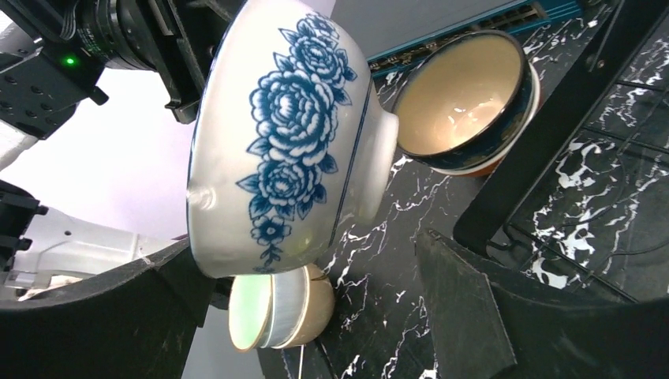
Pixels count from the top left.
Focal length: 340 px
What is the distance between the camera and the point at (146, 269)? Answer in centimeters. roughly 9.3 centimeters
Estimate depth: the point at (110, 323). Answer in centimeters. roughly 7.4 centimeters
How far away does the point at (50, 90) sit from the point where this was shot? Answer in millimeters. roughly 229 millimeters
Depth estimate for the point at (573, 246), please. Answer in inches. roughly 10.1 inches
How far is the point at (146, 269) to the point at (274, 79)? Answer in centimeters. roughly 6.3 centimeters
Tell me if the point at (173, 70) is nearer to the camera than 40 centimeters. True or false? true
